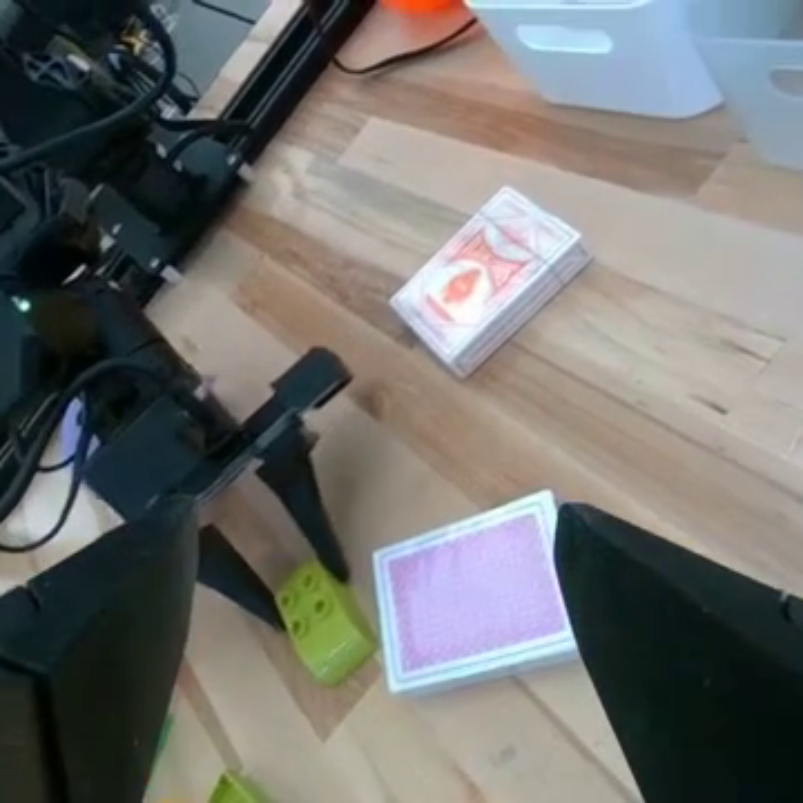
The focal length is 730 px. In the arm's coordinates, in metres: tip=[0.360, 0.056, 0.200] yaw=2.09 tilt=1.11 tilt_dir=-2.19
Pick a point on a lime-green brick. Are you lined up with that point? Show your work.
Lime-green brick: pixel (333, 636)
Spot straight below the gripper: (738, 730)
Error right in the picture ≈ -0.158 m
Error up in the picture ≈ 0.056 m
Picture right, in the arm's axes = (cos(yaw), sin(yaw)) = (cos(2.09), sin(2.09)) = (-0.496, 0.868)
Picture up, in the arm's axes = (-sin(yaw), cos(yaw)) = (-0.868, -0.496)
Move = error right × picture right + error up × picture up = -0.158 × (-0.496, 0.868) + 0.056 × (-0.868, -0.496) = (0.030, -0.165) m
Target = tip + move = (0.360, 0.056) + (0.030, -0.165) = (0.390, -0.109) m
Distance to move = √(0.030² + (-0.165)²) = 0.168 m
Lined up (within 0.02 m)? 0.168 ≥ 0.02, so no
